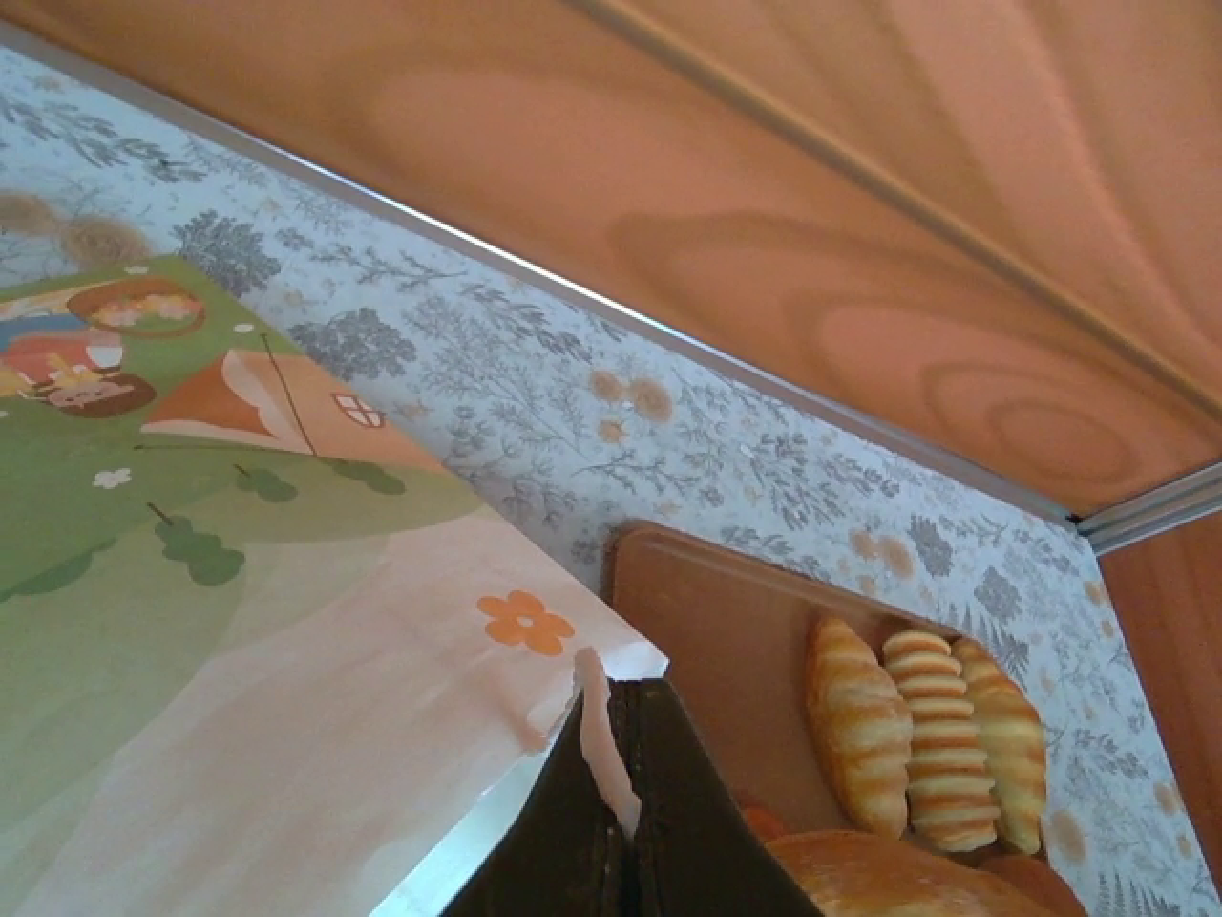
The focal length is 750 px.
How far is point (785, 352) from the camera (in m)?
0.682
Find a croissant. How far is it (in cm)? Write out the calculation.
Position in the image: (860, 717)
Opposite edges: (812, 728), (911, 728)
Apparent span = 911 − 812 = 99 px
Physical span ≈ 6.2 cm
Depth = focal length × physical span ÷ apparent span = 750 × 6.2 ÷ 99 = 47.0 cm
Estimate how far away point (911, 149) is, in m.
0.518
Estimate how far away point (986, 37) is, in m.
0.452
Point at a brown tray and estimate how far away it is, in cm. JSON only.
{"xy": [732, 616], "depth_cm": 50.5}
